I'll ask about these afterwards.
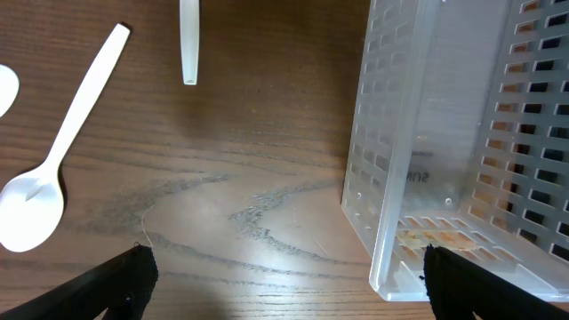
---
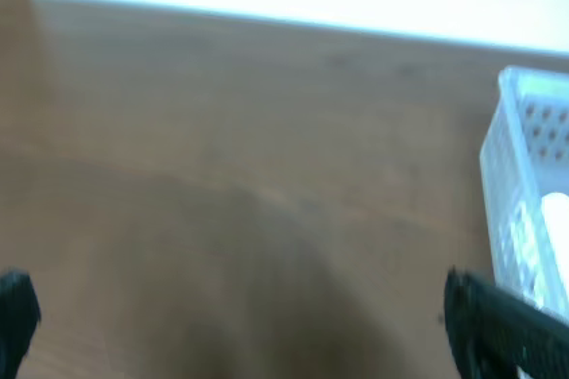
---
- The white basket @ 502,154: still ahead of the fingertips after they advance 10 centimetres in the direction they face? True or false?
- true
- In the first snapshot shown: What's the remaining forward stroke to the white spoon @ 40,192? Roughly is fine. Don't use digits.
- eight centimetres
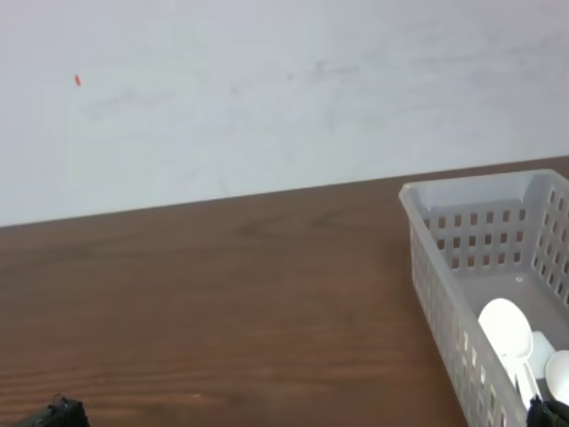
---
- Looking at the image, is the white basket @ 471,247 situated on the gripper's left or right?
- right
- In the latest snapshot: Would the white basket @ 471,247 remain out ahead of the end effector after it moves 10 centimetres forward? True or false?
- true
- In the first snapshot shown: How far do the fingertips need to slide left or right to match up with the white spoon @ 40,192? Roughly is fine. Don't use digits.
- sixteen centimetres to the left
